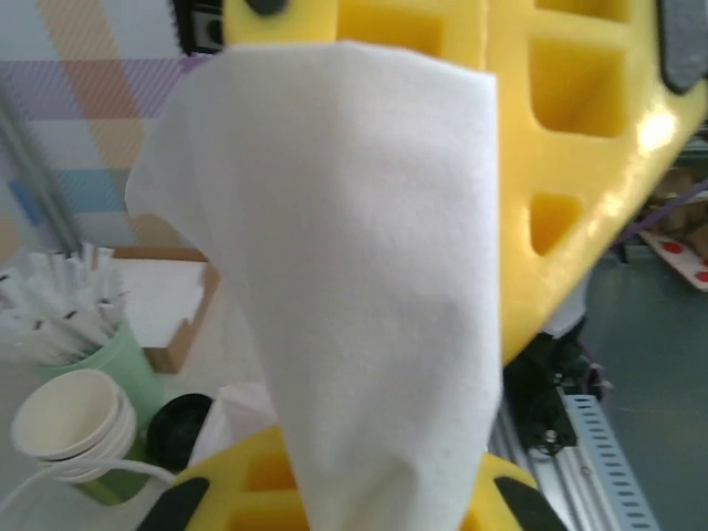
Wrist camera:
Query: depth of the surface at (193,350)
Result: ~64.8cm
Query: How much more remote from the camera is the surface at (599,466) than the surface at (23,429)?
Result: ~12.2cm
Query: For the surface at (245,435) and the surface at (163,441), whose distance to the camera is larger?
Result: The surface at (163,441)
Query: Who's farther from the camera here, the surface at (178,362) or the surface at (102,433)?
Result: The surface at (178,362)
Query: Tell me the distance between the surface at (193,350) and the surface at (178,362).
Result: ~3.5cm
